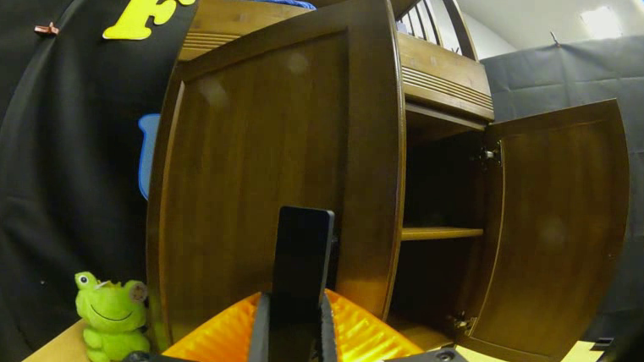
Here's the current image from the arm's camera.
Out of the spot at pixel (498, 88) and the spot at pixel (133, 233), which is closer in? spot at pixel (133, 233)
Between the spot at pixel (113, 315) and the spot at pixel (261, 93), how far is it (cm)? 48.1
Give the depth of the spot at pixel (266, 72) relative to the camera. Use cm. 20.5
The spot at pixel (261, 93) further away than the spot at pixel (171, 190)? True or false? false
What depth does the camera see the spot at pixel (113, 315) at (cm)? 31.2
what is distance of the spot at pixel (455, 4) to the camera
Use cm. 55.3
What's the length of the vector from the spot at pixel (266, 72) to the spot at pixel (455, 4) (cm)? 73.7
